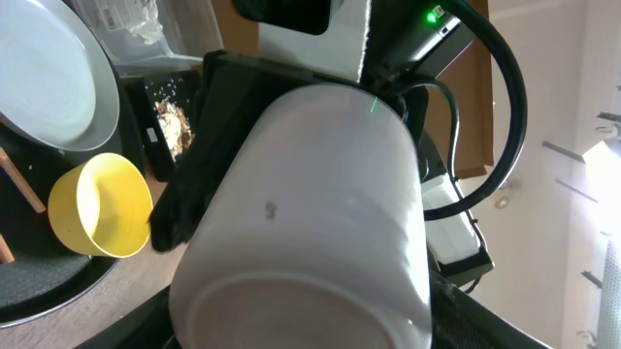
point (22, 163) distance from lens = 11.9 in
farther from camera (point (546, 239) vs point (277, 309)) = point (546, 239)
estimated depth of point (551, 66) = 83.7 in
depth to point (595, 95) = 84.5 in
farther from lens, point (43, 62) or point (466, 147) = point (466, 147)
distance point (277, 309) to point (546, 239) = 129.8 in
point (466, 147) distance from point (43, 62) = 39.2 in
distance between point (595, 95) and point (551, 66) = 14.6 in
